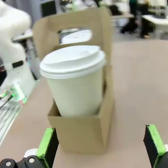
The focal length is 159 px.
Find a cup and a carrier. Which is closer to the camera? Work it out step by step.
Cup: pixel (73, 84), depth ≈ 18.8 cm
Carrier: pixel (83, 132), depth ≈ 23.7 cm
Depths: 18.8 < 23.7
Closer to the camera: cup
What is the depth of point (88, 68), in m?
0.182
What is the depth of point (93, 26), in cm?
23.4
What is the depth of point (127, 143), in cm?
27.5
